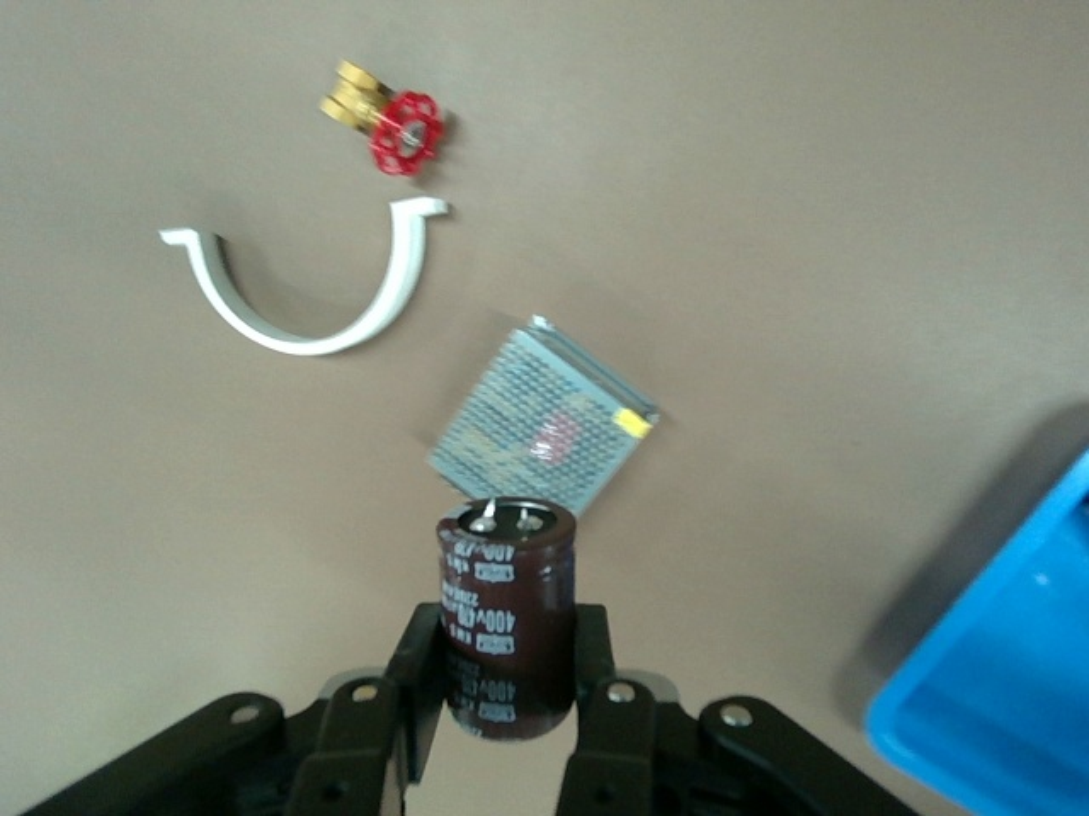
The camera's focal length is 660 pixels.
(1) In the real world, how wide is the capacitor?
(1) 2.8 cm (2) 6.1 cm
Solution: (1)
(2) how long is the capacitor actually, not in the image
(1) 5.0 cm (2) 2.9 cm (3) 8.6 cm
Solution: (1)
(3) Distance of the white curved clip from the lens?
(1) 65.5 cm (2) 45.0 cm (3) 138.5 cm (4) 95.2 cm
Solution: (2)
